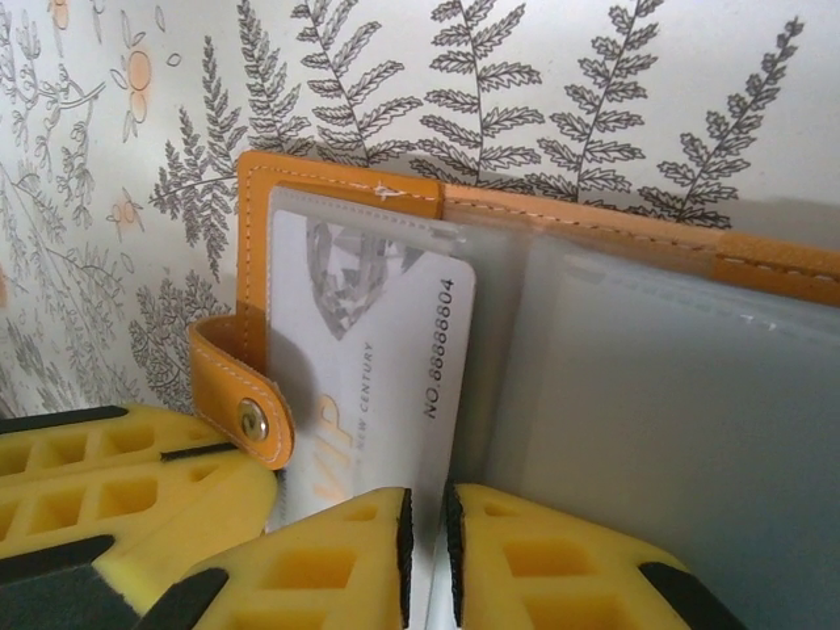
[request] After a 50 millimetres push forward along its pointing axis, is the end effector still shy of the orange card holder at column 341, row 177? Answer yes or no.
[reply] no
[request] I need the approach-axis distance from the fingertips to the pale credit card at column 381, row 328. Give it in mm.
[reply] 13 millimetres
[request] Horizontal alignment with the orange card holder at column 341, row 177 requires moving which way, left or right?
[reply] left
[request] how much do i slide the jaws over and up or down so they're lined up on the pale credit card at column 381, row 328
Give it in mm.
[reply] 9 millimetres to the left, then 30 millimetres up
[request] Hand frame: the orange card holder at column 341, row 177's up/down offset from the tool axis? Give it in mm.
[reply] 54 millimetres up
